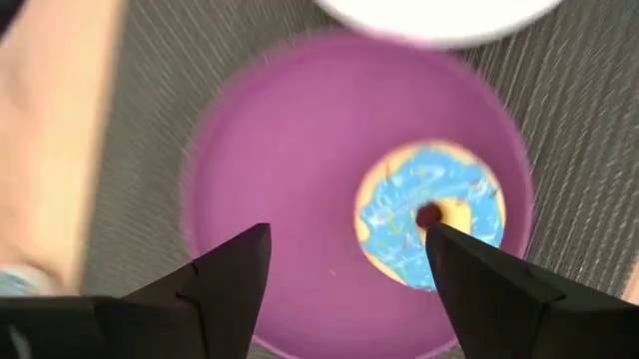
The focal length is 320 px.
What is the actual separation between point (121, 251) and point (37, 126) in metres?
0.101

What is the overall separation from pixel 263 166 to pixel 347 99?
6.6cm

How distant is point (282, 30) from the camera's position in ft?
0.647

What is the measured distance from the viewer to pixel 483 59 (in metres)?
0.193

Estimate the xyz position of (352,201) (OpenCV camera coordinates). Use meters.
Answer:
(0.019, 0.012, 0.203)

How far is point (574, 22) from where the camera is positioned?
0.615 ft

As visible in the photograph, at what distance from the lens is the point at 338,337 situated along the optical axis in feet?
0.682

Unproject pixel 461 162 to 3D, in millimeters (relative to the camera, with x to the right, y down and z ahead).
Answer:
(74, -11, 171)

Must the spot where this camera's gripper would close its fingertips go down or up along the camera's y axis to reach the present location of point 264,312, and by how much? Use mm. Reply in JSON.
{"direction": "down", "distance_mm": 63}

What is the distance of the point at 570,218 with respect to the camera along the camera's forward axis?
20.3cm

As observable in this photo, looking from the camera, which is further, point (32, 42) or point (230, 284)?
point (32, 42)

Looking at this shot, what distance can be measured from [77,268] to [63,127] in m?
0.100

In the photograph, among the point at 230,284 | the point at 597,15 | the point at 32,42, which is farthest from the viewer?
the point at 32,42

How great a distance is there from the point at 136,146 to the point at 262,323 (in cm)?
14.2

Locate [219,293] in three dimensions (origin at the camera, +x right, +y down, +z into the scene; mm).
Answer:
(-22, 23, 68)

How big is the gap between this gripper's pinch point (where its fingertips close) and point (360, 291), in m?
0.114

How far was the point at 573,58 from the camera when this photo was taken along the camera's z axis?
19.0 cm

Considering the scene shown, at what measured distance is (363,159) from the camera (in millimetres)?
199

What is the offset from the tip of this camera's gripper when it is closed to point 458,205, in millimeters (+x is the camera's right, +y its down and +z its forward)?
(63, -7, 62)

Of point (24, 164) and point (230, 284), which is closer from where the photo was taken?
point (230, 284)

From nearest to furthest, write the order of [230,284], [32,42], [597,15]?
[230,284]
[597,15]
[32,42]

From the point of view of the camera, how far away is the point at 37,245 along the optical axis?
0.227 metres

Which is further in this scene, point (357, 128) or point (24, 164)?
point (24, 164)

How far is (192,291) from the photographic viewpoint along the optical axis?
0.062 meters

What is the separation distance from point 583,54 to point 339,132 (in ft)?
0.496

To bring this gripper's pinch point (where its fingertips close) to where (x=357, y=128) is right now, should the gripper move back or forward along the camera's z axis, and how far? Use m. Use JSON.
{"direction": "forward", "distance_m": 0.087}

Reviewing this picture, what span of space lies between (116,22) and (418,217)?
22.1 cm
